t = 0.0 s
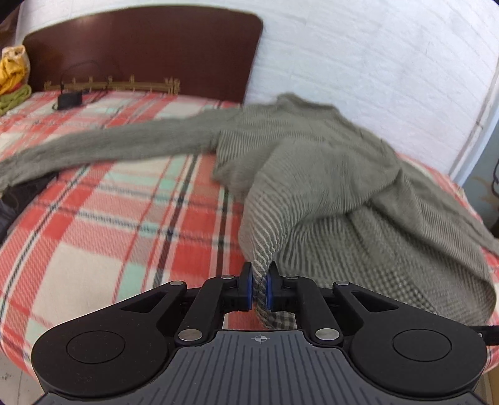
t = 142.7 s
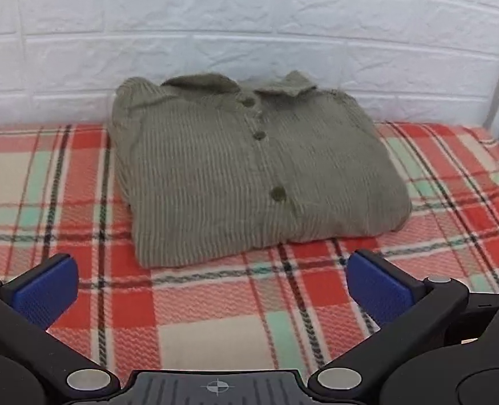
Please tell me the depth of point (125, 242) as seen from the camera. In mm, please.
It's about 356 mm away.
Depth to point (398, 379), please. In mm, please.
Close to 65 mm.
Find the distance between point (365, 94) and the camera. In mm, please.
Around 556 mm.
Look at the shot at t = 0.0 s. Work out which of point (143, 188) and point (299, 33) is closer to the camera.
Should be point (143, 188).
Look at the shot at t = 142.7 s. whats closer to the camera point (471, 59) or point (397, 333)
The closer one is point (397, 333).
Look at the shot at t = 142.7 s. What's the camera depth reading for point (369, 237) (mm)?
Approximately 382 mm.
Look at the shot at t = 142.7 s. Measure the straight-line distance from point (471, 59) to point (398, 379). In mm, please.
Around 619 mm.
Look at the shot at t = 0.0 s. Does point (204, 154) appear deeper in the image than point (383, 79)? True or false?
false
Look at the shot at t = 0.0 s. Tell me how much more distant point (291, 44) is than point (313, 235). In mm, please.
Something like 213 mm.
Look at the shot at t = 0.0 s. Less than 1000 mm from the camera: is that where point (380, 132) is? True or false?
true
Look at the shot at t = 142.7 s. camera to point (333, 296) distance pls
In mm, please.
Close to 339 mm.
